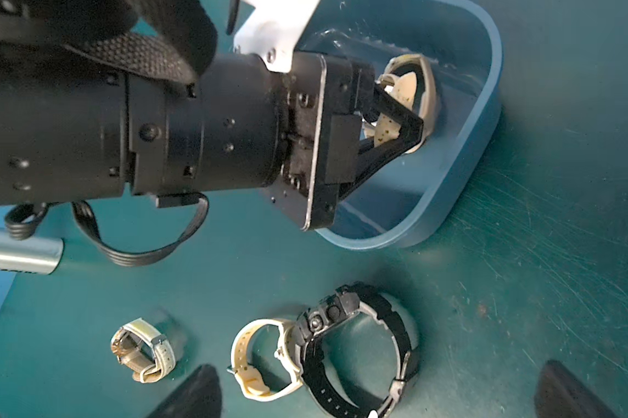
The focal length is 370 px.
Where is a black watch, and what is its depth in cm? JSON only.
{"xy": [355, 299], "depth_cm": 23.4}
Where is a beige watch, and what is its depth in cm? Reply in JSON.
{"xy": [250, 379], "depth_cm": 29.2}
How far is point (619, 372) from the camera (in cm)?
19.5
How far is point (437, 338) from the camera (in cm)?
24.3
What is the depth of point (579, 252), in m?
0.220
